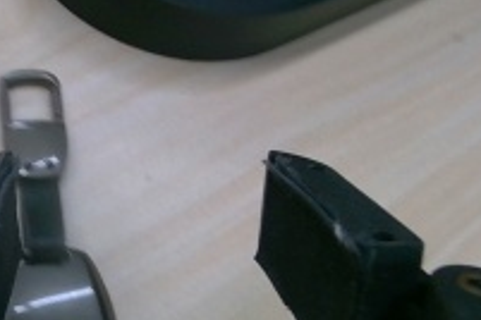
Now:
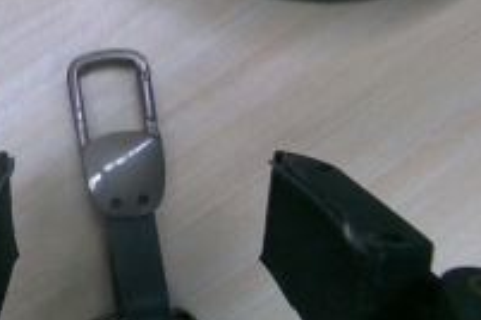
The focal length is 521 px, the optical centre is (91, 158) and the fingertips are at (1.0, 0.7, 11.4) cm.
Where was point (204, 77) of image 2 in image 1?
[101, 99]
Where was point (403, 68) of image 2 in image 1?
[247, 106]
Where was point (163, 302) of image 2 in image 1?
[62, 240]
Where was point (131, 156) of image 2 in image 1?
[42, 136]
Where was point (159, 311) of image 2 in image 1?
[59, 246]
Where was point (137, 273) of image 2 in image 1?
[43, 218]
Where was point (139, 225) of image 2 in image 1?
[46, 186]
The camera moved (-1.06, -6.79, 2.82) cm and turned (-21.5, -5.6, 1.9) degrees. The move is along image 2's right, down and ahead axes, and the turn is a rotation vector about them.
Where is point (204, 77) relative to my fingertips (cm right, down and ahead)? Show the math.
Match in image 1: (101, 99)
Lens distortion: small
Without the rotation = (101, 99) rotated by (21.5, 5.6, -1.9) degrees = (152, -121)
Shift in y = -121 - 77 = -198 px
Pixels from centre = -121 - 158 = -279 px
Depth = (focal length * move down - pixels from centre * move ahead) / shift = (521 * (-6.79) - (-279) * 2.82) / (-198) = (-3537.59 - (-786.78)) / (-198) = -2750.81 / (-198) = 13.9 cm
Right of the camera = (x - centre x) * depth / focal length = (204 - 91) * 13.9 / 521 = 3.0 cm
Down from the camera = (y - centre y) * depth / focal length = (77 - 158) * 13.9 / 521 = -2.2 cm
Offset = (right, down, depth) - fingertips = (3.0, -2.2, 13.9) - (1.0, 0.7, 11.4) = (2.0, -2.9, 2.5) cm
Between the fingers? no
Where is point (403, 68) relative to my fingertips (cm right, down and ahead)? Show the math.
Match in image 1: (247, 106)
Lens distortion: small
Without the rotation = (247, 106) rotated by (21.5, 5.6, -1.9) degrees = (323, -124)
Shift in y = -124 - 68 = -192 px
Pixels from centre = -124 - 158 = -282 px
Depth = (focal length * move down - pixels from centre * move ahead) / shift = (521 * (-6.79) - (-282) * 2.82) / (-192) = (-3537.59 - (-795.24)) / (-192) = -2742.35 / (-192) = 14.3 cm
Right of the camera = (x - centre x) * depth / focal length = (403 - 91) * 14.3 / 521 = 8.6 cm
Down from the camera = (y - centre y) * depth / focal length = (68 - 158) * 14.3 / 521 = -2.5 cm
Offset = (right, down, depth) - fingertips = (8.6, -2.5, 14.3) - (1.0, 0.7, 11.4) = (7.6, -3.2, 2.9) cm
Between the fingers? no
